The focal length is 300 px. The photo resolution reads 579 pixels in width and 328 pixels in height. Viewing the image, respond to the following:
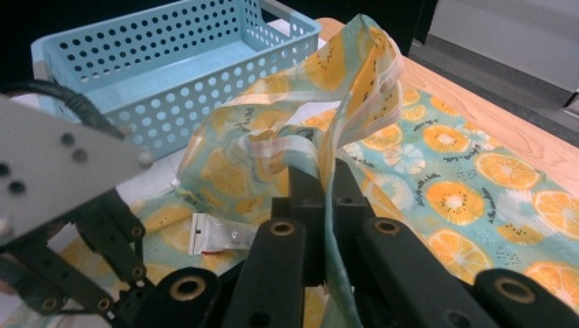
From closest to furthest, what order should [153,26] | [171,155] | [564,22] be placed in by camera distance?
[171,155], [153,26], [564,22]

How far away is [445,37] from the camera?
1671 millimetres

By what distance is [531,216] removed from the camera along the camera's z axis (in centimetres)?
24.9

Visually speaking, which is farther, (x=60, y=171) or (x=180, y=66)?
(x=180, y=66)

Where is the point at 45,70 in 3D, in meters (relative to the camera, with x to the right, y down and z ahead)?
(-0.257, -0.099, 0.312)

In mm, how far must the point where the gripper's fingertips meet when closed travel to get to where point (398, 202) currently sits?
183

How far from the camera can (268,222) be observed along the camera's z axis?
0.243 feet

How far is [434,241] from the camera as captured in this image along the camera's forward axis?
24.3 centimetres

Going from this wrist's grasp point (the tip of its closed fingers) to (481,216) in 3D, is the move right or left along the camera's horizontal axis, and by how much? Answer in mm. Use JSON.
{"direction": "right", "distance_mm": 158}

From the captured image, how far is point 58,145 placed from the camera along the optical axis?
0.110 metres

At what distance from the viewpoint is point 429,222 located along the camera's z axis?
0.838ft

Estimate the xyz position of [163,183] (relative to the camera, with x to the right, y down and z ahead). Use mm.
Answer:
(-130, 21, 307)

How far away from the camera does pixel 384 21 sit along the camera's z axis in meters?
1.315

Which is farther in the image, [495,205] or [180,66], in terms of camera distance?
[180,66]

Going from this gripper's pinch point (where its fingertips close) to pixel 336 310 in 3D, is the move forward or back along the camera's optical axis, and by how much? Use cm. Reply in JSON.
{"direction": "back", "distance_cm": 3.7}

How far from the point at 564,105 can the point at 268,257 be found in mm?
1764

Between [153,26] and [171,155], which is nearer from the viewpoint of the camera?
[171,155]

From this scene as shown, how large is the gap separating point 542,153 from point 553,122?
1.274 meters

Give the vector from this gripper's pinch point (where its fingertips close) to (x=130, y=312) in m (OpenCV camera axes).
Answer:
(-0.093, 0.073, 0.044)

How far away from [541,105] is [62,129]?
1757 mm

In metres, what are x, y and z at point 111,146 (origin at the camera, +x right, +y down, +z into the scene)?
(-0.073, -0.007, 0.121)

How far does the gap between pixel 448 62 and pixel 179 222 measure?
1.794m

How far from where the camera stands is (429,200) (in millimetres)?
270

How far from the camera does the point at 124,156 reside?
0.124 metres

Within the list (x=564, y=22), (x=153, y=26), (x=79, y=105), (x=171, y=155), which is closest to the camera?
(x=79, y=105)

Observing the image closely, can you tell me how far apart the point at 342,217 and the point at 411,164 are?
0.805ft

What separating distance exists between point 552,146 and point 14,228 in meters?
0.464
